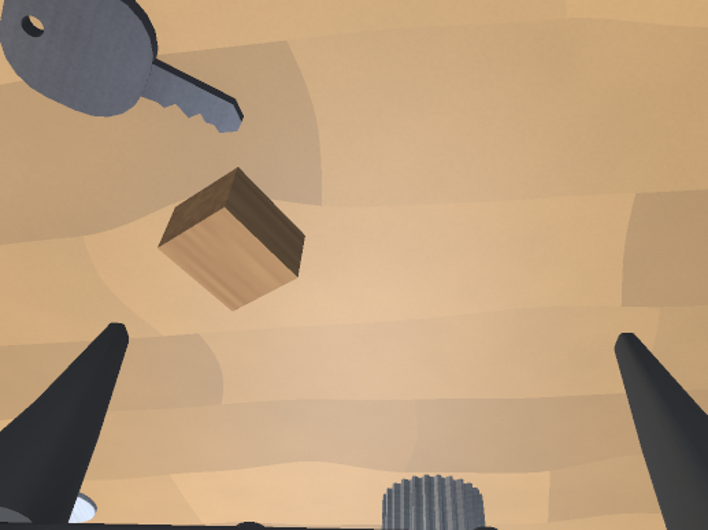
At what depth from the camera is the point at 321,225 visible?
0.493 feet

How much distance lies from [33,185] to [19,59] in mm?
33

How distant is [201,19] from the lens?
0.391 feet

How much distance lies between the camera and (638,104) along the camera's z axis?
125 millimetres

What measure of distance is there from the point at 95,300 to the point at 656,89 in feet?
0.47

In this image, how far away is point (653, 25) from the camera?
115mm

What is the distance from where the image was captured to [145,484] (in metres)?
0.24

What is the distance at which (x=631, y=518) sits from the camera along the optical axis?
23.5 centimetres

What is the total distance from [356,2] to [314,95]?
20 millimetres

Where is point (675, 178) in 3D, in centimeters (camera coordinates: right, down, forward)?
(6.9, -1.9, 13.6)

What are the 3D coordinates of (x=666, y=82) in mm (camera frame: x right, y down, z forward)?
(60, -35, 122)

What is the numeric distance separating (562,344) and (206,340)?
9.8 cm

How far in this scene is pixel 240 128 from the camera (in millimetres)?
134

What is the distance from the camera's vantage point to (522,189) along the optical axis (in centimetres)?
14.0
